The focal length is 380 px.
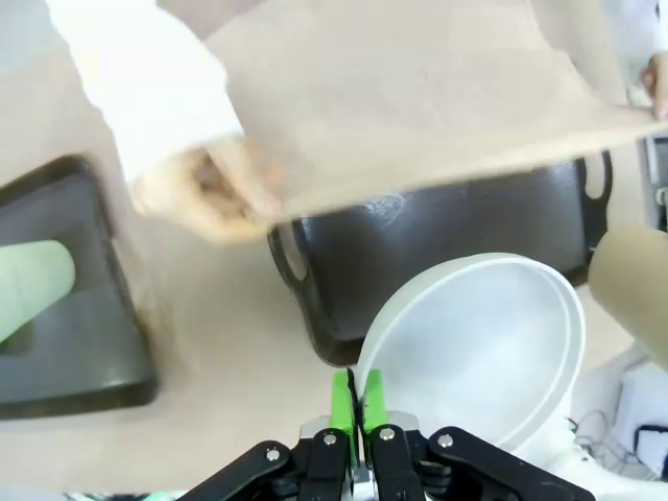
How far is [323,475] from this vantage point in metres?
0.09

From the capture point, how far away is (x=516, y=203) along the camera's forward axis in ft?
1.47

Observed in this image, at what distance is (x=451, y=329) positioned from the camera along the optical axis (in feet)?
0.52

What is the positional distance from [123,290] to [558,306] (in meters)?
0.39

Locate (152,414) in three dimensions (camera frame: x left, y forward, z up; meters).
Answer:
(0.209, 0.394, -0.187)

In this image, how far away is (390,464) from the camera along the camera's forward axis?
88mm

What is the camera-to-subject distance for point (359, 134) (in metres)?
0.36

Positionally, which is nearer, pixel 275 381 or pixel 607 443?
pixel 275 381

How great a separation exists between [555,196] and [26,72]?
0.69 metres

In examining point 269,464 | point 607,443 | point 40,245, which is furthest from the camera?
point 607,443

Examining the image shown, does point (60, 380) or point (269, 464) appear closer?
point (269, 464)

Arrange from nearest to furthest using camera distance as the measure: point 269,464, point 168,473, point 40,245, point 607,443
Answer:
point 269,464 < point 40,245 < point 168,473 < point 607,443

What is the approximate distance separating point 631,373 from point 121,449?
2199 millimetres

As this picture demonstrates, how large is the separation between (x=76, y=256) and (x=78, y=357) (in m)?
0.12

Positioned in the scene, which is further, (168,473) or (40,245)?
(168,473)

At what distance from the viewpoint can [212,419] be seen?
413 mm

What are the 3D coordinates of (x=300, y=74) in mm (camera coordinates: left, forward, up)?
(28, 347, 183)

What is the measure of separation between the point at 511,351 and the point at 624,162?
0.55 m

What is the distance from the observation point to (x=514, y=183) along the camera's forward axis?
44.3cm

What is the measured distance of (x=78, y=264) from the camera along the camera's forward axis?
343 mm

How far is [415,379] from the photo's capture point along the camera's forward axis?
0.16 m

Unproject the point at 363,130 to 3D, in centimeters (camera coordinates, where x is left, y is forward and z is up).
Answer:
(-3.5, 35.8, 12.5)

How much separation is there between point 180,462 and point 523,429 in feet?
1.38
